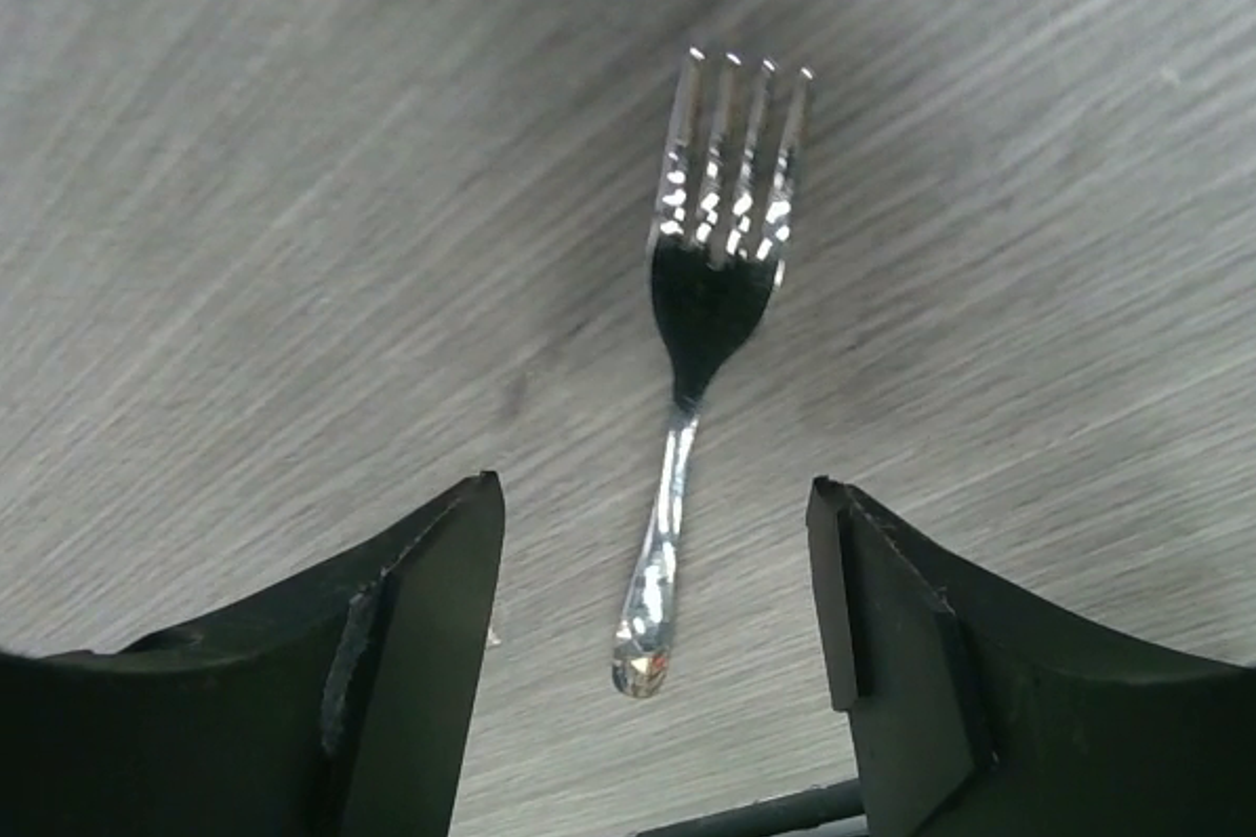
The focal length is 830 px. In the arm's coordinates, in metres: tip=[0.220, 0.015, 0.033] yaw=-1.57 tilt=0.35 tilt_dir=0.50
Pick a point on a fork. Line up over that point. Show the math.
Fork: pixel (707, 289)
Going straight down, the gripper lands at: (679, 430)
Offset right in the image ≈ 0.005 m
Offset up in the image ≈ 0.032 m
Image right, in the arm's axes = (cos(yaw), sin(yaw)) = (cos(-1.57), sin(-1.57)) = (0.001, -1.000)
Image up, in the arm's axes = (-sin(yaw), cos(yaw)) = (1.000, 0.001)
Move = offset right * image right + offset up * image up = 0.005 * (0.001, -1.000) + 0.032 * (1.000, 0.001) = (0.032, -0.005) m
Goal = tip + move = (0.220, 0.015) + (0.032, -0.005) = (0.252, 0.010) m
Distance to move = sqrt(0.032^2 + (-0.005)^2) = 0.032 m
Lined up before moving (within 0.02 m)? 0.032 >= 0.02, so no
